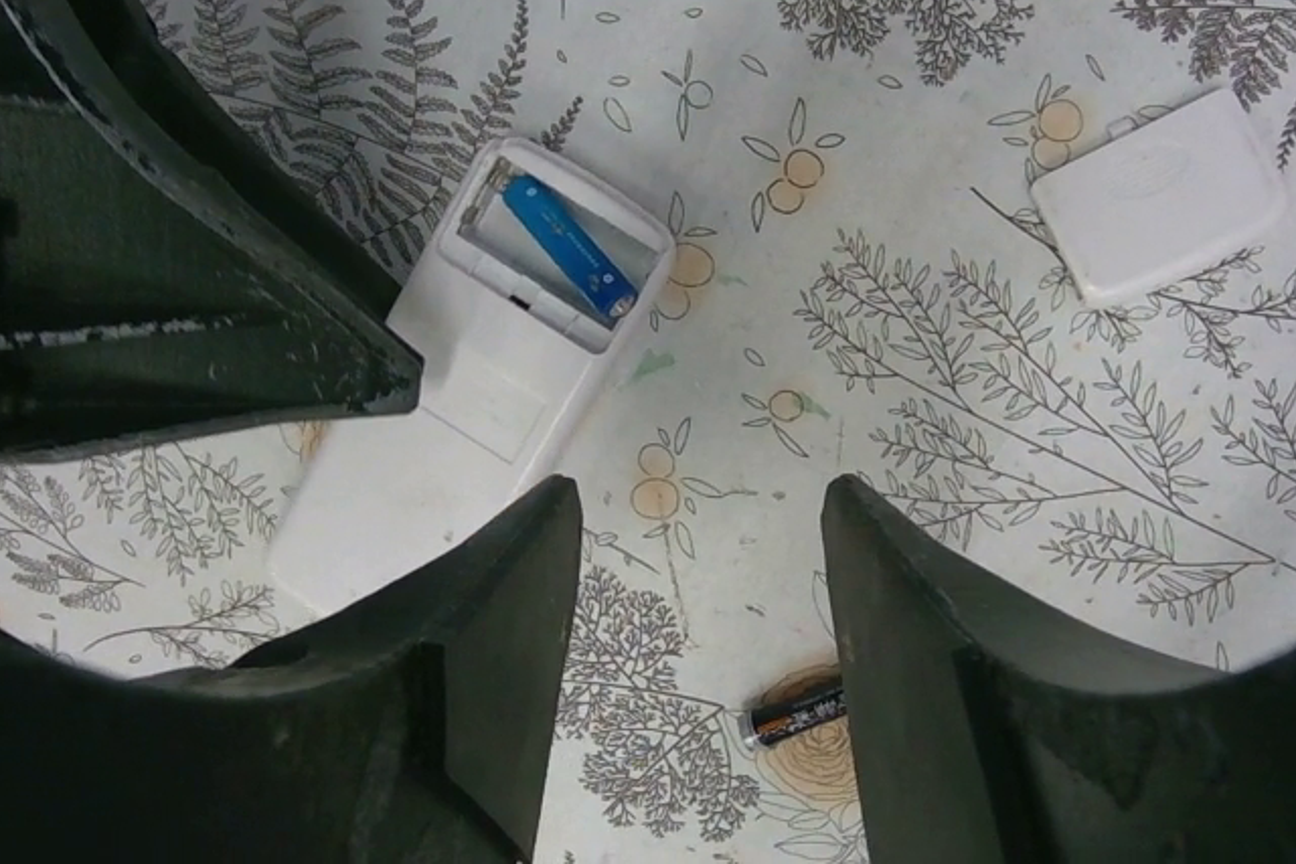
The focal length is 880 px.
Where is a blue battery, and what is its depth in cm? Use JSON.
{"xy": [592, 272], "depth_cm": 20.5}
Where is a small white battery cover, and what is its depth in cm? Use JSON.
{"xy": [1165, 201], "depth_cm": 19.9}
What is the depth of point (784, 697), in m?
0.23
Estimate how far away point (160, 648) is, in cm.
25.4
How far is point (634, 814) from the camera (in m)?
0.24
